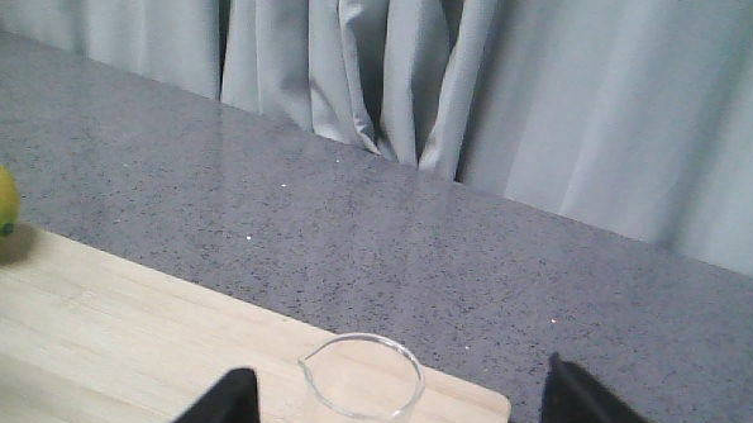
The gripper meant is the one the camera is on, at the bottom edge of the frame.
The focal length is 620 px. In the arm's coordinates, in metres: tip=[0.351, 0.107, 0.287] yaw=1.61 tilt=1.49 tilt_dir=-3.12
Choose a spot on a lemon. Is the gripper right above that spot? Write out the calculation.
Lemon: at (9, 199)
Where the gripper would land: below the picture
Offset right in the picture ≈ -0.209 m
Offset up in the picture ≈ 0.235 m
Picture right, in the arm's axes = (cos(yaw), sin(yaw)) = (cos(1.61), sin(1.61)) = (-0.039, 0.999)
Picture up, in the arm's axes = (-sin(yaw), cos(yaw)) = (-0.999, -0.039)
Move = offset right × picture right + offset up × picture up = -0.209 × (-0.039, 0.999) + 0.235 × (-0.999, -0.039) = (-0.227, -0.218) m
Goal = tip + move = (0.351, 0.107) + (-0.227, -0.218) = (0.124, -0.111) m
Length of the move = √((-0.227)² + (-0.218)²) = 0.315 m
Lined up (within 0.02 m)? 0.315 ≥ 0.02, so no
